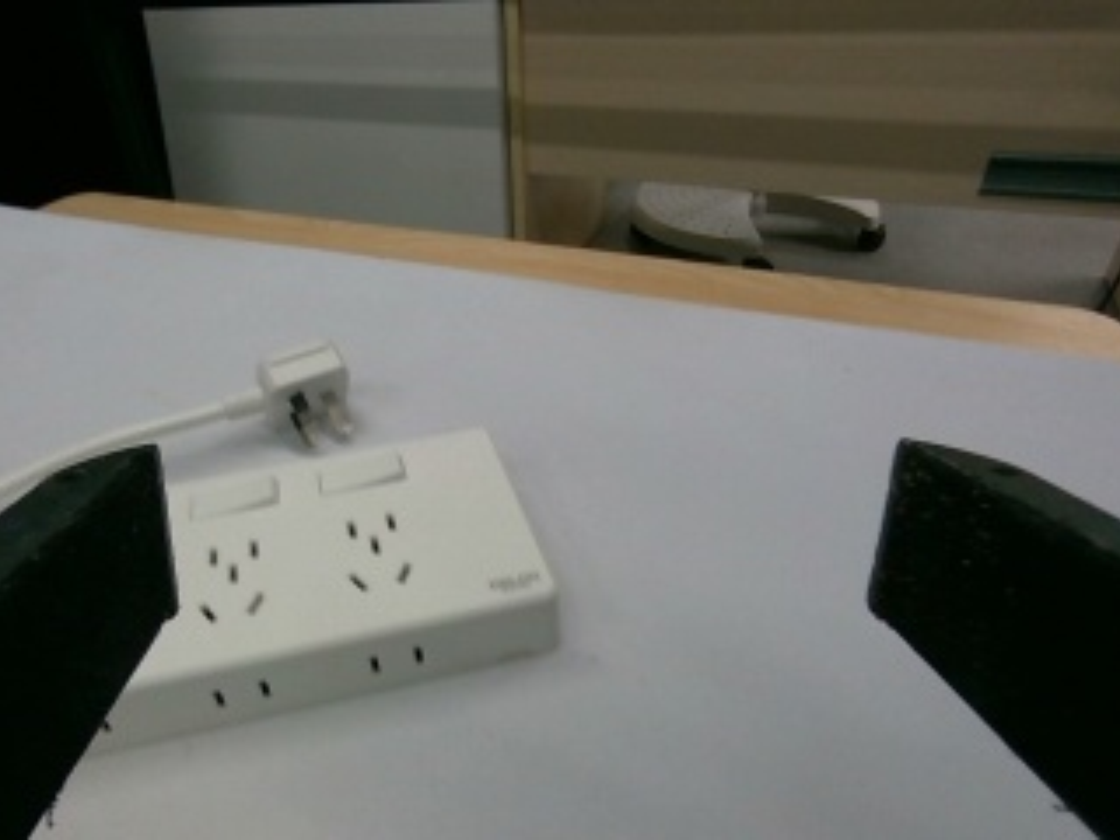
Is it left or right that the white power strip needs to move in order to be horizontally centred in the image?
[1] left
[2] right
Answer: [2]
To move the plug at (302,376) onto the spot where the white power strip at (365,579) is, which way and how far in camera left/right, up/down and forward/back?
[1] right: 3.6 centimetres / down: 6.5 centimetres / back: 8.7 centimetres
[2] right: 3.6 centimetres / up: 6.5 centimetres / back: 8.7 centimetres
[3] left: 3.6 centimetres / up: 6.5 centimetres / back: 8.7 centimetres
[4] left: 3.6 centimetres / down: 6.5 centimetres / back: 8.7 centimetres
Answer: [1]
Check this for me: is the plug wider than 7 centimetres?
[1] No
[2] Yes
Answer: [1]
